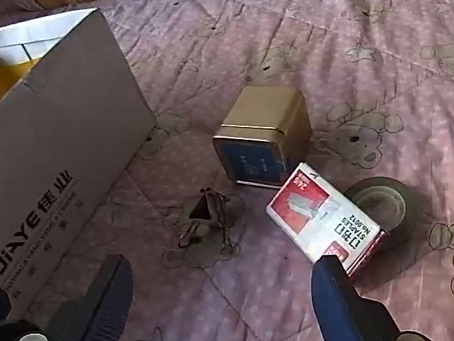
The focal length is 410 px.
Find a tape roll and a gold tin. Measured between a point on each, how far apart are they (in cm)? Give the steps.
Tape roll: at (385, 202), depth ≈ 22.9 cm
Gold tin: at (265, 135), depth ≈ 24.4 cm
Offset across the image ≈ 8.1 cm
Depth offset = 24.4 − 22.9 = 1.5 cm
Straight-line distance = √(offset across the image² + depth offset²) = √(8.1² + 1.5²) = 8.2 cm
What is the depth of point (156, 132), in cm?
35.8
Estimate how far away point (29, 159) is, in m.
0.248
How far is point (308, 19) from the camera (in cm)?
41.8
